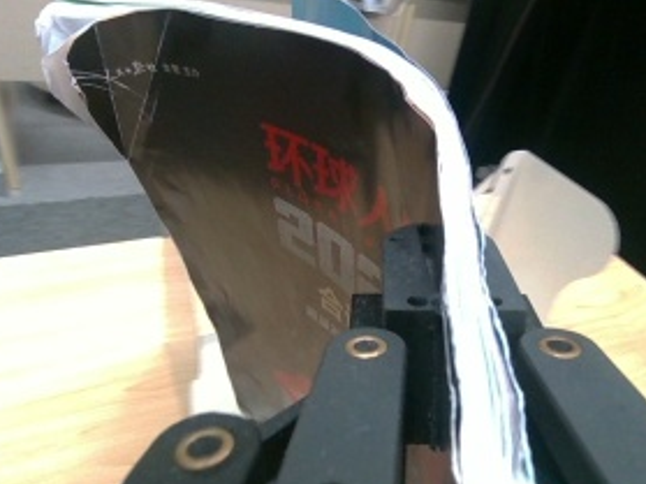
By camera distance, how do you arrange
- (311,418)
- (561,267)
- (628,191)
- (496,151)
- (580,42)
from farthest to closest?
1. (496,151)
2. (580,42)
3. (628,191)
4. (561,267)
5. (311,418)

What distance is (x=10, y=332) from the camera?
437 mm

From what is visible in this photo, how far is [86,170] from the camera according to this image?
5.584ft

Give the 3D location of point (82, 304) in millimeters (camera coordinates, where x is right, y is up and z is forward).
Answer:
(-210, -55, 470)

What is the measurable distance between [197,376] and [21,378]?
0.411 feet

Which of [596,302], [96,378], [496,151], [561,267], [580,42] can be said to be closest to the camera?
[96,378]

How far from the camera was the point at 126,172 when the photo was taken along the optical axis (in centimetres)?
172.5

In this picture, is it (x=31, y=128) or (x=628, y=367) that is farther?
(x=31, y=128)

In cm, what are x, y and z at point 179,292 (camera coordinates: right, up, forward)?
(-13.5, -4.8, 49.8)

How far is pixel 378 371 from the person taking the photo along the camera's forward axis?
6.7 cm

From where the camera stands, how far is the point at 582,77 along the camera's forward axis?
1559 millimetres

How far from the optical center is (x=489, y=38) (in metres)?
1.551

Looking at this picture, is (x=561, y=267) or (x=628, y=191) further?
(x=628, y=191)

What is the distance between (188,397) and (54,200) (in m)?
1.352

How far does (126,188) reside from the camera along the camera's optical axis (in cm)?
165.9

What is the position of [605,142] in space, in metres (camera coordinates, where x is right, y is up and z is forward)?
(0.864, 0.306, 1.443)

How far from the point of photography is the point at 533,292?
1.651 ft

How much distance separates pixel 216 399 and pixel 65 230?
1.233 m

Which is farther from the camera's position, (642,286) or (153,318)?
(642,286)

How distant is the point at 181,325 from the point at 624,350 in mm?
468

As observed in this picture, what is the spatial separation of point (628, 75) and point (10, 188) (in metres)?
1.809

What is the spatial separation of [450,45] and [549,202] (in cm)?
154.3

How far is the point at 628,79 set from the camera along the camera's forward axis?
135.2 cm
